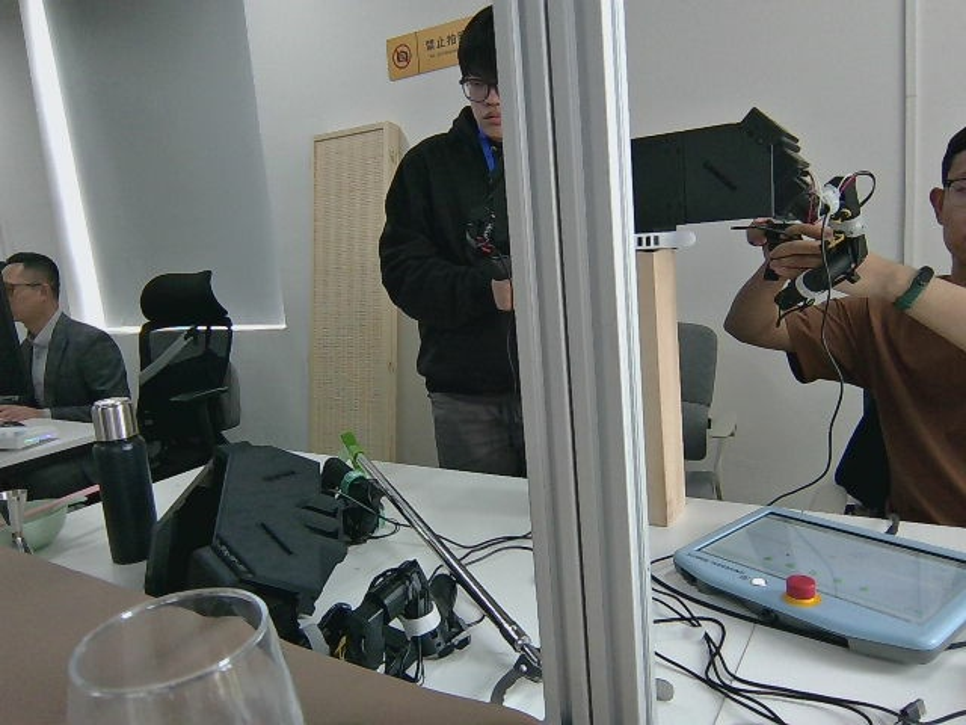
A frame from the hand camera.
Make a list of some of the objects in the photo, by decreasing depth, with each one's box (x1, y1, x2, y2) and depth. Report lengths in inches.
- woven wooden panel: [309, 122, 401, 461]; 109.2 in
- yellow sign: [386, 18, 471, 80]; 101.8 in
- black office chair: [835, 391, 891, 517]; 54.9 in
- green bowl: [23, 498, 68, 551]; 43.6 in
- black thermos bottle: [92, 397, 157, 563]; 40.2 in
- wooden post: [637, 249, 685, 526]; 37.8 in
- black plastic device: [631, 109, 811, 234]; 34.0 in
- black plastic device: [145, 443, 347, 645]; 30.8 in
- metal rod: [355, 452, 542, 675]; 28.0 in
- black plastic device: [320, 559, 469, 680]; 26.1 in
- clear drinking glass: [68, 588, 303, 725]; 10.4 in

